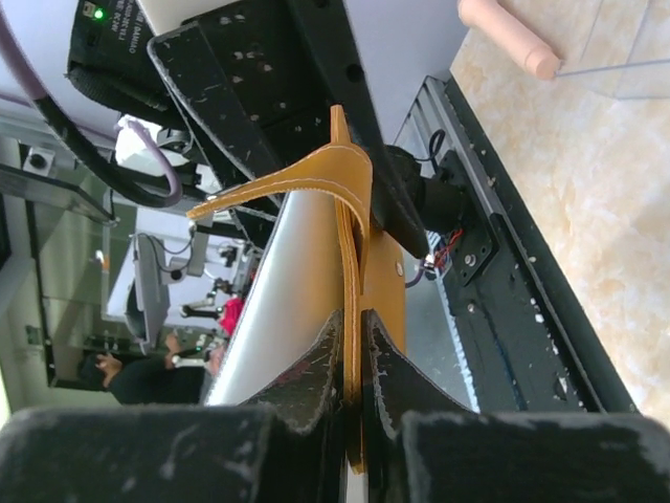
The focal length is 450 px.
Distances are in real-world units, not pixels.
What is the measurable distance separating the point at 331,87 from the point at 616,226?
0.269m

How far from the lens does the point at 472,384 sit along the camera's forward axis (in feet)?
1.509

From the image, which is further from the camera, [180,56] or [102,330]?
[102,330]

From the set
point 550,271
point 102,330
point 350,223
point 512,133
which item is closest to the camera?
point 350,223

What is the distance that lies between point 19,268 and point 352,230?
538.5 cm

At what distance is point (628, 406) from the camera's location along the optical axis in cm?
29.8

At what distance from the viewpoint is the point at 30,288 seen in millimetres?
4579

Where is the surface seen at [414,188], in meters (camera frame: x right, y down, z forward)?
(0.091, -0.072, 0.512)

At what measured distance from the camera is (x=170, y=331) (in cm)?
378.2

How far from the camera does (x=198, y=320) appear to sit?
3215 millimetres

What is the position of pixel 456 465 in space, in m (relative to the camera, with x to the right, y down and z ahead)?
(0.008, 0.015, 0.030)

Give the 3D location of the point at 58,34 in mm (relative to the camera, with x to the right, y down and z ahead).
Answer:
(-400, -315, 685)

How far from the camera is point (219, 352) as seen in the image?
341.4cm

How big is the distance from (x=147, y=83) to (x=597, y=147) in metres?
0.343

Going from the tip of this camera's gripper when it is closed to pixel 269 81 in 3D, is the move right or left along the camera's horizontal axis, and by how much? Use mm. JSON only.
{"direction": "left", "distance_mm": 34}

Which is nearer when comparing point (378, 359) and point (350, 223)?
point (378, 359)

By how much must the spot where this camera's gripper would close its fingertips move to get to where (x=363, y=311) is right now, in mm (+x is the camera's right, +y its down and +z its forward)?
(1, -4, -15)

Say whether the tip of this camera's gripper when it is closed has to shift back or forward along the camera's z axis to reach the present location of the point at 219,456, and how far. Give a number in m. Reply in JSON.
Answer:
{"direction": "back", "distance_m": 0.117}

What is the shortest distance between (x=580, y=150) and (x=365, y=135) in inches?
11.56

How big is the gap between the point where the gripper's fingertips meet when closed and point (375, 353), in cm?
4.8

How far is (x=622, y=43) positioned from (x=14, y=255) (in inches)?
212.73

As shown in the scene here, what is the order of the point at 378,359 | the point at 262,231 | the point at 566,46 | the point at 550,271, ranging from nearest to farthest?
1. the point at 378,359
2. the point at 262,231
3. the point at 550,271
4. the point at 566,46

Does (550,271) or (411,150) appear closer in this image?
(550,271)

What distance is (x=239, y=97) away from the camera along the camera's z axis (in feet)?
0.593

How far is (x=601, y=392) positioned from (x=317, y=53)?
1.013 ft

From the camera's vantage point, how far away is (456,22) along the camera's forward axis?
69.6cm

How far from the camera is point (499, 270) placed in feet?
1.516
